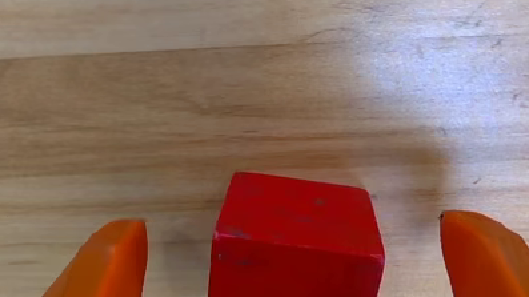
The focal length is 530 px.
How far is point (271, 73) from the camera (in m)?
0.144
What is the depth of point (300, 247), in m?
0.113
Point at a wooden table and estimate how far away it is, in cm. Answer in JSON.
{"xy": [239, 1], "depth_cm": 13.7}
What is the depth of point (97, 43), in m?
0.144
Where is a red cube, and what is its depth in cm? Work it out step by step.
Location: (293, 268)
Edge pixels: (211, 264), (379, 288)
Apparent size = √((379 - 211)² + (288 - 264)²) = 170 px
Actual size ≈ 3.7 cm
Distance = focal length × actual size / apparent size = 530 × 3.7 / 170 = 11.5 cm
